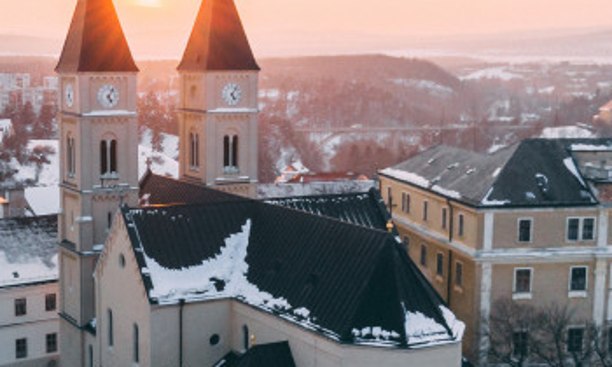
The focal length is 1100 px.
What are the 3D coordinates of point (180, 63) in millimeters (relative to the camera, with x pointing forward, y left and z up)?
(61161, 6944, 6639)

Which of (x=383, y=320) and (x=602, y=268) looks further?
(x=602, y=268)

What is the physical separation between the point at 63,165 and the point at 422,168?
68.8 feet

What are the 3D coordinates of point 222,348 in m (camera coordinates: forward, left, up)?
(47.77, 3.64, -7.24)

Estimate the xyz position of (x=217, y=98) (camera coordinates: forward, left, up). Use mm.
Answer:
(59790, 4799, 4598)

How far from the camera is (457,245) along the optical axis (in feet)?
185

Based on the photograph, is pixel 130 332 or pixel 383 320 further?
pixel 130 332

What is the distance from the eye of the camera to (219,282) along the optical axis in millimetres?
47365

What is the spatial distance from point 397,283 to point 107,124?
2103 centimetres

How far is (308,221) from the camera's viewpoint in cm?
4614

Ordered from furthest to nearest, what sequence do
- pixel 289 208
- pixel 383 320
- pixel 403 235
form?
pixel 403 235 > pixel 289 208 > pixel 383 320

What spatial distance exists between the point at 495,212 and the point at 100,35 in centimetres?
2144

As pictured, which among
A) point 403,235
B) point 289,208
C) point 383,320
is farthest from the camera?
point 403,235

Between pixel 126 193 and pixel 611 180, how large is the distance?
79.6 feet

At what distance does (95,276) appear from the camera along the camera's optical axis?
170 ft

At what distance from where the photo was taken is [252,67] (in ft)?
199

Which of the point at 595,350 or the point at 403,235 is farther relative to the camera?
the point at 403,235

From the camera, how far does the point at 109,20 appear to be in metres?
55.2

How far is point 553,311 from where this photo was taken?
53910 millimetres

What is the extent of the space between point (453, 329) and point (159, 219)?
1481 cm

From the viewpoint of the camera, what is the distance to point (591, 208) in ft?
178

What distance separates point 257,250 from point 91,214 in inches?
449

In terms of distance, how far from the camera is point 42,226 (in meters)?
68.0
